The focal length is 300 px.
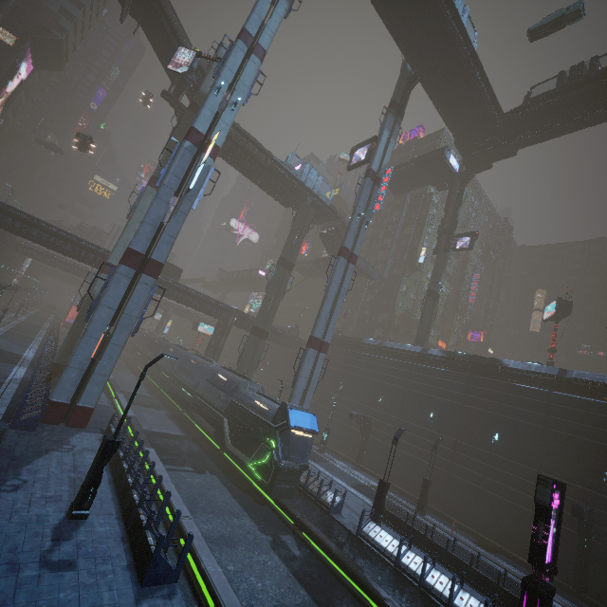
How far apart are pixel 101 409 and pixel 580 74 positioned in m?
52.4

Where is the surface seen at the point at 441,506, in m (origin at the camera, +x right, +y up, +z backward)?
(11.84, -17.45, -26.03)

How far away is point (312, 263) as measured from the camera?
57000 mm

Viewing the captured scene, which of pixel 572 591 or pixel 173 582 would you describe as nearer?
pixel 173 582

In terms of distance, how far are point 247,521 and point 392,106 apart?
126 ft

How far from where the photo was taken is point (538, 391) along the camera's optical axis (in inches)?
954

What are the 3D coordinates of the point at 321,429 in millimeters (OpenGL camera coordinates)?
(2249, -16110, -38906)

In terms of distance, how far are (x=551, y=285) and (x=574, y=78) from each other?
6322 centimetres

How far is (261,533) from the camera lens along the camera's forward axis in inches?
582

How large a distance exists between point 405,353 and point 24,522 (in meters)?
32.6

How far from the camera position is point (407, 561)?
1380cm

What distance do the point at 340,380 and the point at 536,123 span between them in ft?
122

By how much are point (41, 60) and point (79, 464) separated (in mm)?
74164

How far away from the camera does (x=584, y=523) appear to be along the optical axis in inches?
735

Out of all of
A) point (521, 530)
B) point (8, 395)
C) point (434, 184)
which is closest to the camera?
point (8, 395)

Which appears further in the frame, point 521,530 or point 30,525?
point 521,530

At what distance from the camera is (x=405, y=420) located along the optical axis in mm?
31219

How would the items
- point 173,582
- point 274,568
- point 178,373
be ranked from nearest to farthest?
1. point 173,582
2. point 274,568
3. point 178,373

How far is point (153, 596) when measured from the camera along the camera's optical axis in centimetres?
795

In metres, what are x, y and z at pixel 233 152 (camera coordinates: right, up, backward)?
(-8.24, 17.88, -35.88)

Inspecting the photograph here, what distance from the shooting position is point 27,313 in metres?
64.4

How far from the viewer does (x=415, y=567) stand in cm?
1351
